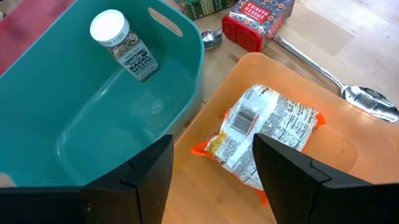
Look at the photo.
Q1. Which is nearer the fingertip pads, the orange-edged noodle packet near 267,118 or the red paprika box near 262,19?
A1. the orange-edged noodle packet

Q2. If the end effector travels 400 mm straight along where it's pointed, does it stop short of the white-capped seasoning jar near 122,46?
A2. no

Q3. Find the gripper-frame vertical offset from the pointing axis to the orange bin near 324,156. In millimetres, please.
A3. down: 87 mm

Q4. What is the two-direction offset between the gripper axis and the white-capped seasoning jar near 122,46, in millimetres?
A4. left: 104 mm, then up: 43 mm

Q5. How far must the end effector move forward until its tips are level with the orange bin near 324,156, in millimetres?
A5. approximately 121 mm

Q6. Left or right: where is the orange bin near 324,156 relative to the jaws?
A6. right

